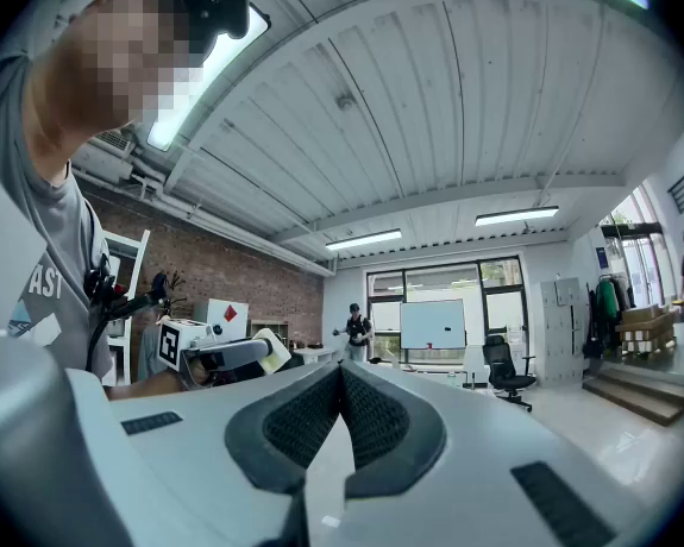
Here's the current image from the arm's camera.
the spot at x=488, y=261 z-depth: 3.410 meters
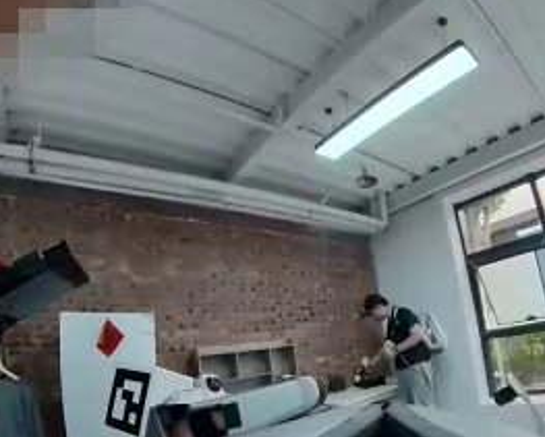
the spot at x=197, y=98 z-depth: 2.213 meters
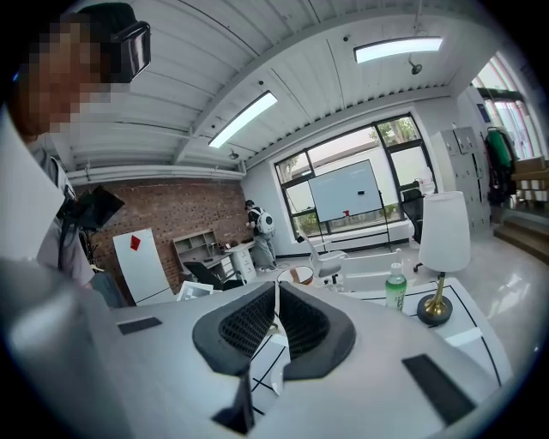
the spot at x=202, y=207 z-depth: 2.726 meters
